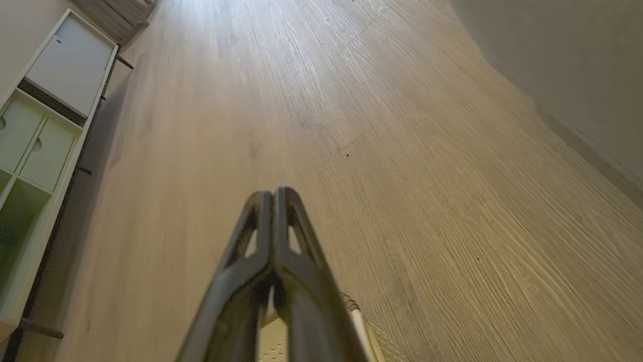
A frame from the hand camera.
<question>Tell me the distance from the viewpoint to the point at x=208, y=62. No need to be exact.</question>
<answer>1.6 m, roughly.</answer>
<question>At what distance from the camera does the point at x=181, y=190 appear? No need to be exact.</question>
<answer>The depth is 1.2 m.</answer>
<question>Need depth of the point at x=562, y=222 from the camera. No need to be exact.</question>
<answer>The depth is 0.5 m.</answer>
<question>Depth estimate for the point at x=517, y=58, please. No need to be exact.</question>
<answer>It's roughly 0.4 m from the lens.</answer>
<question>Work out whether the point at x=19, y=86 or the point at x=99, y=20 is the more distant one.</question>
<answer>That would be the point at x=99, y=20.</answer>
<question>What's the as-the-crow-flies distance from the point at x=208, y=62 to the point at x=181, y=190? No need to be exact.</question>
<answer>They're about 0.7 m apart.</answer>
